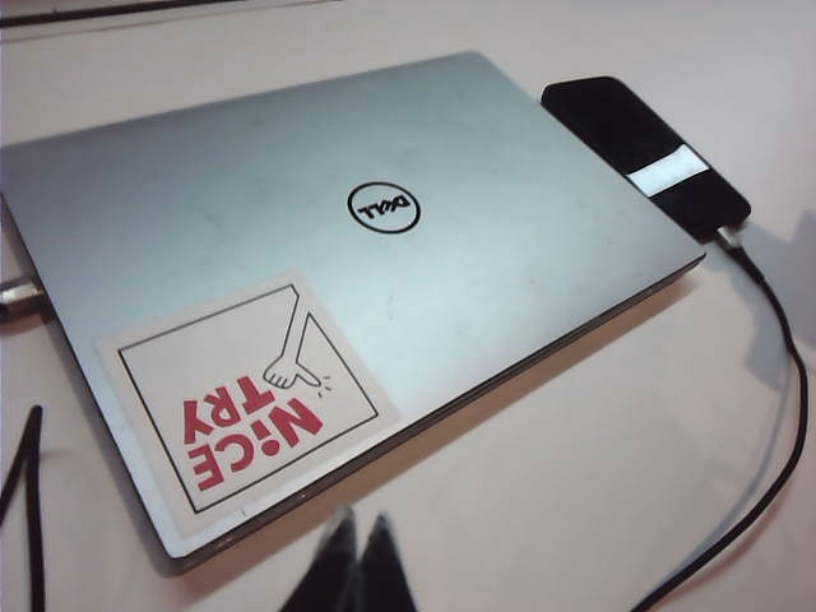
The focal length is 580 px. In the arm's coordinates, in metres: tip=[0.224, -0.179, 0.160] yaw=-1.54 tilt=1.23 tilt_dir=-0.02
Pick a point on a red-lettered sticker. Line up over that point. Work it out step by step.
Red-lettered sticker: pixel (249, 397)
Going straight down, the gripper lands: below the image
Gap right in the image ≈ -0.043 m
Gap up in the image ≈ 0.091 m
Image right, in the arm's axes = (cos(yaw), sin(yaw)) = (cos(-1.54), sin(-1.54)) = (0.031, -1.000)
Image up, in the arm's axes = (-sin(yaw), cos(yaw)) = (1.000, 0.031)
Move = gap right * image right + gap up * image up = -0.043 * (0.031, -1.000) + 0.091 * (1.000, 0.031) = (0.090, 0.046) m
New position = tip + move = (0.224, -0.179) + (0.090, 0.046) = (0.314, -0.133) m
Distance to move = sqrt(0.090^2 + 0.046^2) = 0.101 m
Lined up before the move (within 0.02 m)? 0.101 >= 0.02, so no
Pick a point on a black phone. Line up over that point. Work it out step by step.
Black phone: pixel (644, 153)
Going straight down, the gripper lands: below the image
Gap right in the image ≈ 0.184 m
Gap up in the image ≈ 0.326 m
Image right, in the arm's axes = (cos(yaw), sin(yaw)) = (cos(-1.54), sin(-1.54)) = (0.031, -1.000)
Image up, in the arm's axes = (-sin(yaw), cos(yaw)) = (1.000, 0.031)
Move = gap right * image right + gap up * image up = 0.184 * (0.031, -1.000) + 0.326 * (1.000, 0.031) = (0.332, -0.174) m
New position = tip + move = (0.224, -0.179) + (0.332, -0.174) = (0.556, -0.353) m
Distance to move = sqrt(0.332^2 + (-0.174)^2) = 0.375 m
Lined up before the move (within 0.02 m)? 0.375 >= 0.02, so no
